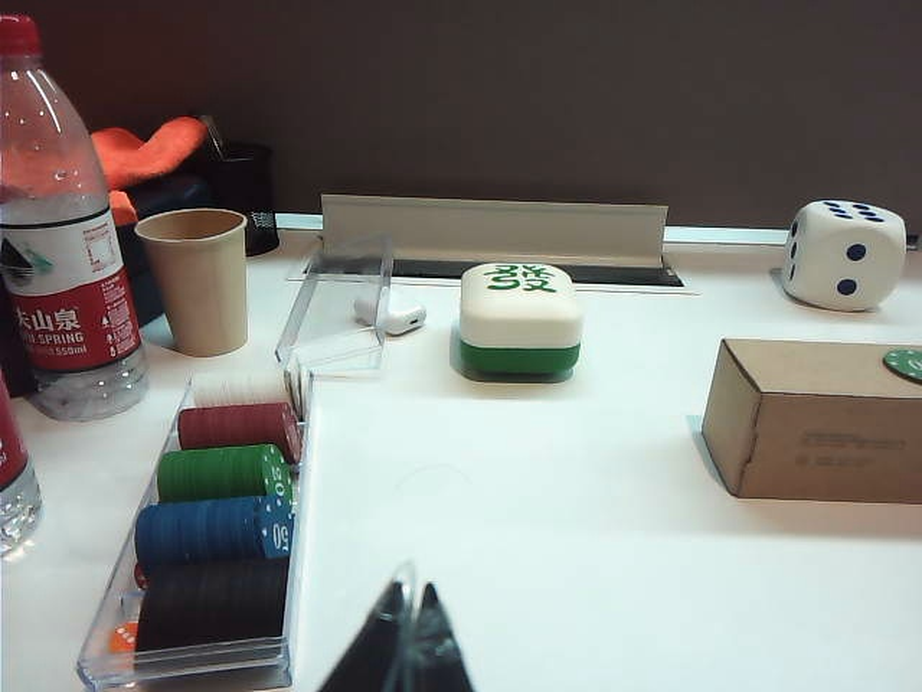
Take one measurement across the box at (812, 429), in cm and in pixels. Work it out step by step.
Real span ~ 8.9 cm
Opposite edges: (810, 498), (816, 342)
Span in the image = sqrt((816 - 810)**2 + (498 - 342)**2) = 156 px
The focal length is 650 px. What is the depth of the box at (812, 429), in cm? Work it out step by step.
Distance from the camera = focal length * real span / span in the image = 650 * 8.9 / 156 = 37.1 cm
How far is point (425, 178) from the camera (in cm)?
72.9
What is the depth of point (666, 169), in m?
0.720
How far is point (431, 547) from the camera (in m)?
0.324
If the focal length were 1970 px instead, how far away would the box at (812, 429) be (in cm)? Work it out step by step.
Distance from the camera = focal length * real span / span in the image = 1970 * 8.9 / 156 = 112.4 cm
